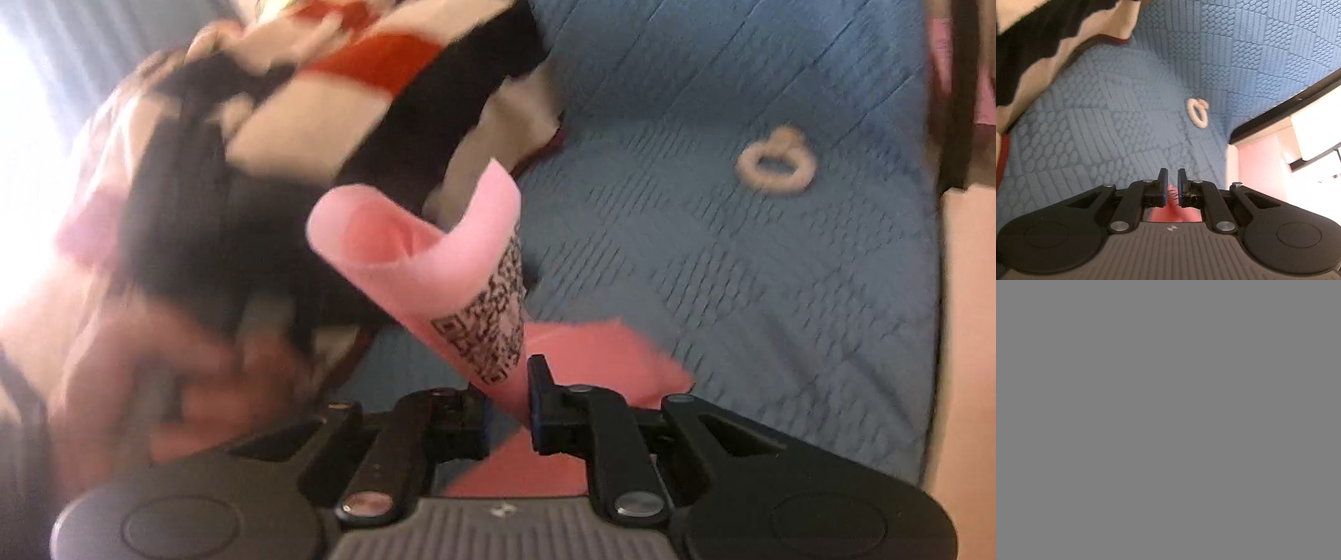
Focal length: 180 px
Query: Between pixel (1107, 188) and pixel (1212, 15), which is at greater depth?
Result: pixel (1212, 15)
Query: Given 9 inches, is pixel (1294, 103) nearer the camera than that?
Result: no
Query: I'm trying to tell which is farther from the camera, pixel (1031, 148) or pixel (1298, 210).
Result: pixel (1031, 148)
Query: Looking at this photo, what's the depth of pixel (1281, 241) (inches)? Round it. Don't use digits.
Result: two inches
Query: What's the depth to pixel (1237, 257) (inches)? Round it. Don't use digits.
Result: two inches
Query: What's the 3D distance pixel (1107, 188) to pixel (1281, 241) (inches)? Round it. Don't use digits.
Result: three inches
